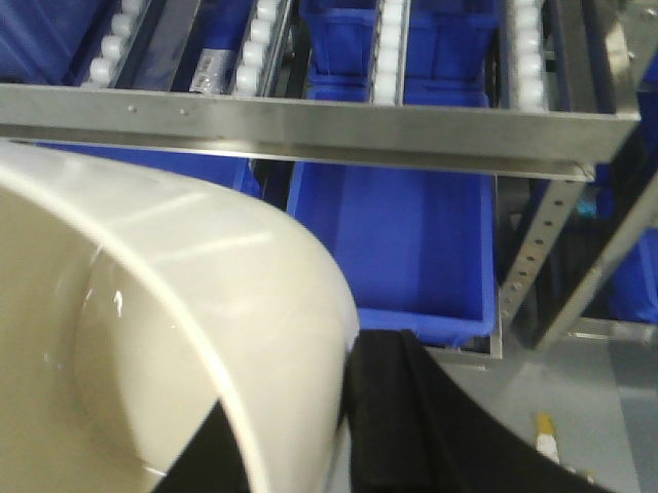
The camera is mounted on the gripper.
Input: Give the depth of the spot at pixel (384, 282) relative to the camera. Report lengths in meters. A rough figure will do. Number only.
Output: 0.94
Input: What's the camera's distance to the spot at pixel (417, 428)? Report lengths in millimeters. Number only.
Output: 84
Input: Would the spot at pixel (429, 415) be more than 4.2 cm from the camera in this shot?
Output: yes
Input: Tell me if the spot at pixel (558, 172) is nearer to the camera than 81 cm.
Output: yes
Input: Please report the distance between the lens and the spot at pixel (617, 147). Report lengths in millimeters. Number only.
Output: 469
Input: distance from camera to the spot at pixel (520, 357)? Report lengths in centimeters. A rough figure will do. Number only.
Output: 98
